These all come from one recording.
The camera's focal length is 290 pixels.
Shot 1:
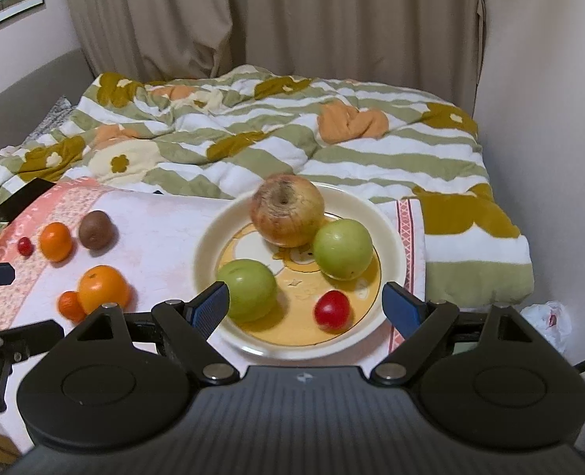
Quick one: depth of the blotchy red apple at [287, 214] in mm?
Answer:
263 mm
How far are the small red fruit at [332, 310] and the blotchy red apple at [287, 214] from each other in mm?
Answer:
93 mm
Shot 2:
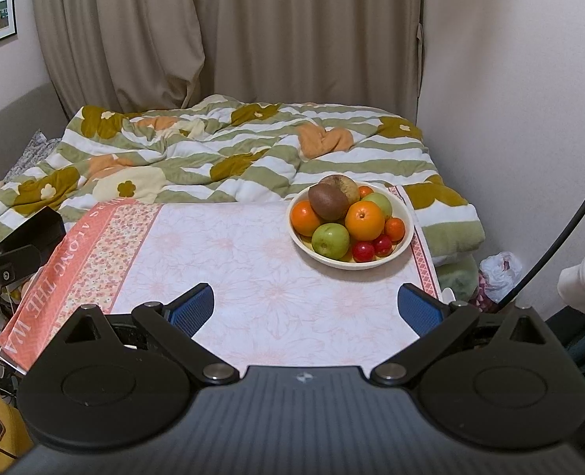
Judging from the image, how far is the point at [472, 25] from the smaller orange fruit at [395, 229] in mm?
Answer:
904 mm
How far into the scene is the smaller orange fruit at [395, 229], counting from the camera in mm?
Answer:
422 mm
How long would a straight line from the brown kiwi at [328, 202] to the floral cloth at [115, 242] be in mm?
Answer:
385 mm
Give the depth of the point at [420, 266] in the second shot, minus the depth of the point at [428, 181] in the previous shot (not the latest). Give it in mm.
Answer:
-229 mm
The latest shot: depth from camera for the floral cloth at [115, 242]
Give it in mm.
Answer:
467 mm
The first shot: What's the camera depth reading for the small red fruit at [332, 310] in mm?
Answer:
230 mm
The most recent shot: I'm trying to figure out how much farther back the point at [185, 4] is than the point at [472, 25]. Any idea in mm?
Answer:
295 mm
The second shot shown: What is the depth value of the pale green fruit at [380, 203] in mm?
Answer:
440 mm
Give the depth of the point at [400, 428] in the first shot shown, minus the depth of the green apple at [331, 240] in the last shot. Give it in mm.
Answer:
-354 mm
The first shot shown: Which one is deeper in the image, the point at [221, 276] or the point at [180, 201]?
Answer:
the point at [180, 201]
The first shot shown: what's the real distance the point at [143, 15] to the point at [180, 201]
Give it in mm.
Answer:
1348 mm
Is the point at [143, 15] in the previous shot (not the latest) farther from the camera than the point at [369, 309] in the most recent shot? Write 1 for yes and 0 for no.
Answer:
1
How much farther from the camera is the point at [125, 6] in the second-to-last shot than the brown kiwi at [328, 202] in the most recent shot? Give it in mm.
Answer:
583 mm
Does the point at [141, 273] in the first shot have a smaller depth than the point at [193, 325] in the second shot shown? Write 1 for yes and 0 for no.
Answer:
0
